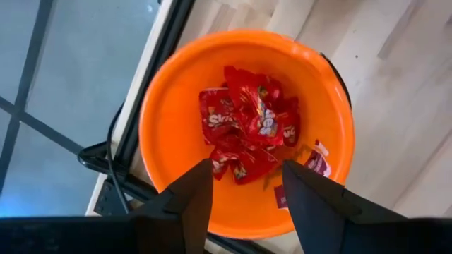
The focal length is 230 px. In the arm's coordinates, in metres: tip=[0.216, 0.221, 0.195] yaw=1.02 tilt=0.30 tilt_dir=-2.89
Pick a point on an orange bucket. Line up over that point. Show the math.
Orange bucket: pixel (247, 217)
Going straight down, the gripper lands at: (264, 132)
Gap right in the picture: about -0.012 m
Gap up in the picture: about -0.074 m
Picture right, in the arm's axes = (cos(yaw), sin(yaw)) = (cos(1.02), sin(1.02)) = (0.523, 0.852)
Picture up, in the arm's axes = (-sin(yaw), cos(yaw)) = (-0.852, 0.523)
Move = gap right * picture right + gap up * picture up = -0.012 * (0.523, 0.852) + (-0.074) * (-0.852, 0.523) = (0.057, -0.049) m
New position = tip + move = (0.216, 0.221) + (0.057, -0.049) = (0.273, 0.172) m
Length of the move = sqrt(0.057^2 + (-0.049)^2) = 0.075 m
Lined up to begin with (within 0.02 m)? 0.075 >= 0.02, so no
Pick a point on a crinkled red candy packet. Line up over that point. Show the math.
Crinkled red candy packet: pixel (250, 117)
Going straight down, the gripper lands at: (264, 132)
Gap right in the picture: about -0.013 m
Gap up in the picture: about 0.014 m
Picture right, in the arm's axes = (cos(yaw), sin(yaw)) = (cos(1.02), sin(1.02)) = (0.523, 0.852)
Picture up, in the arm's axes = (-sin(yaw), cos(yaw)) = (-0.852, 0.523)
Move = gap right * picture right + gap up * picture up = -0.013 * (0.523, 0.852) + 0.014 * (-0.852, 0.523) = (-0.019, -0.004) m
New position = tip + move = (0.216, 0.221) + (-0.019, -0.004) = (0.197, 0.217) m
Length of the move = sqrt((-0.019)^2 + (-0.004)^2) = 0.019 m
Lined up to begin with (within 0.02 m)? 0.019 < 0.02, so yes
